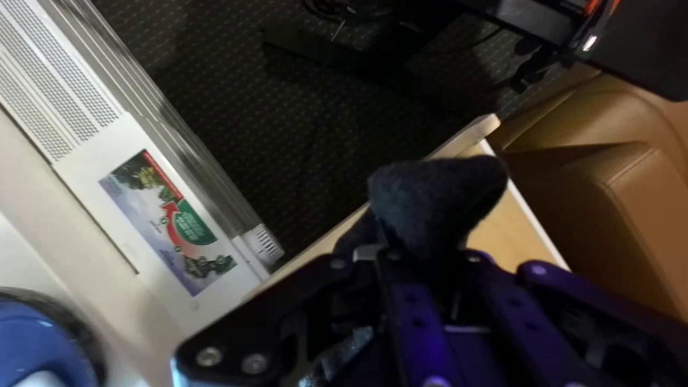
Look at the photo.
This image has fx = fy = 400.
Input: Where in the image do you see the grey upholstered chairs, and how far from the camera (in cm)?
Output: can't see any grey upholstered chairs
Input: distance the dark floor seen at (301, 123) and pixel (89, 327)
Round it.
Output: 91 cm
